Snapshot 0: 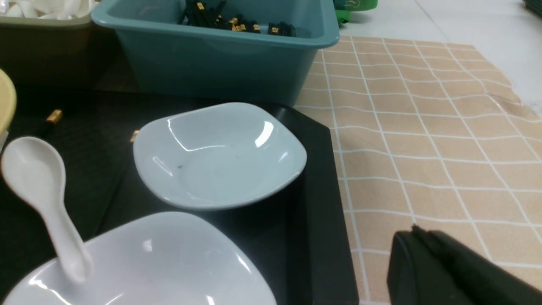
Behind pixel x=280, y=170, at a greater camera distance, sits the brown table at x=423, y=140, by 8.1 centimetres.
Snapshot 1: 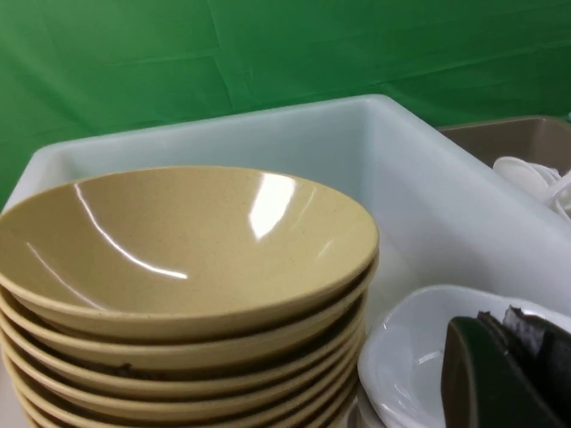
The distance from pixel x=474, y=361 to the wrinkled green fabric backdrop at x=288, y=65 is 58.5 centimetres.
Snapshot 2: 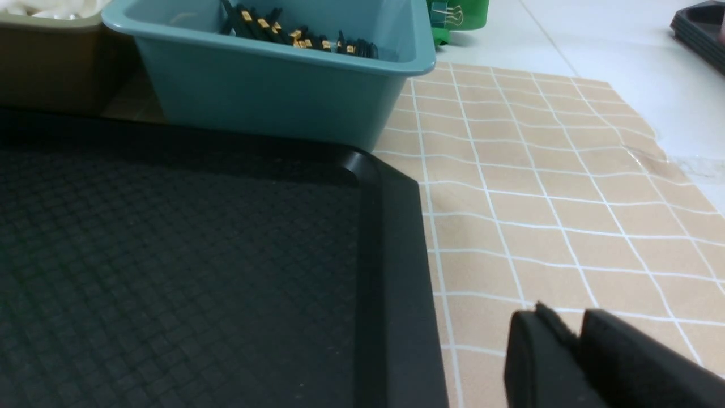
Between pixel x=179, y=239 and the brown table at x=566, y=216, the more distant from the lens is the brown table at x=566, y=216.
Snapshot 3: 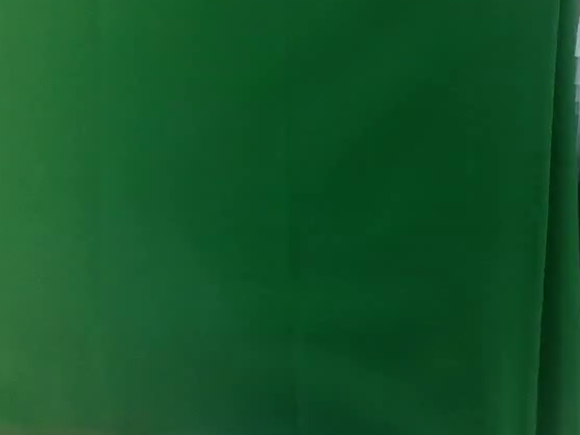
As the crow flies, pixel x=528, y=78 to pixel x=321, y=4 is 15.4 centimetres.
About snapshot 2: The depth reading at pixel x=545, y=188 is 39.8 centimetres.
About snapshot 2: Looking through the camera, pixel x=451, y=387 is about 24.5 centimetres away.
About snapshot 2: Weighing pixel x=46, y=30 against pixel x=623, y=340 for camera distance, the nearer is pixel x=623, y=340.
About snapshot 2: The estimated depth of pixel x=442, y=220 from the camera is 35.0 centimetres.
